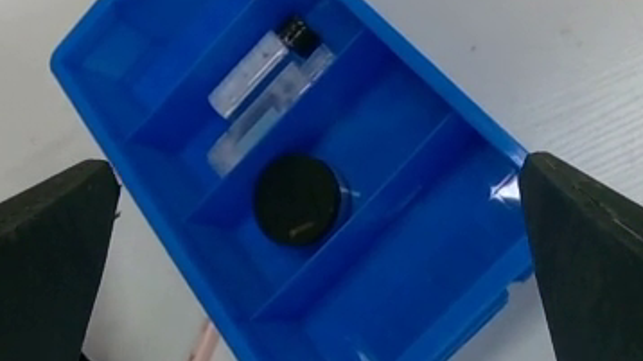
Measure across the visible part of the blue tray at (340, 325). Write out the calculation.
Real span ~ 19.1 cm
Edges: (179, 267), (404, 42)
Span in pixels = sqrt((404 - 179)**2 + (267 - 42)**2) = 318 px
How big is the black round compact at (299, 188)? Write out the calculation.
Real span ~ 5.9 cm
Edges: (299, 155), (299, 245)
Span in pixels = 245 - 155 = 90 px
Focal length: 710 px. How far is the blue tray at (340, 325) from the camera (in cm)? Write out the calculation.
Distance from the camera = focal length * real span / span in pixels = 710 * 19.1 / 318 = 42.6 cm
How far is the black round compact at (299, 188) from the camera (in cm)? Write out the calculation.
Distance from the camera = focal length * real span / span in pixels = 710 * 5.9 / 90 = 46.5 cm
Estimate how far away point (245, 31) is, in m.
0.51
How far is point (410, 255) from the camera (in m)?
0.45
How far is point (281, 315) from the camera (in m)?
0.45
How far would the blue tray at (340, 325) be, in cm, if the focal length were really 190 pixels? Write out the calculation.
Distance from the camera = focal length * real span / span in pixels = 190 * 19.1 / 318 = 11.4 cm
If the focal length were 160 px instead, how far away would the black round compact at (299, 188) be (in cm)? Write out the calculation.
Distance from the camera = focal length * real span / span in pixels = 160 * 5.9 / 90 = 10.5 cm
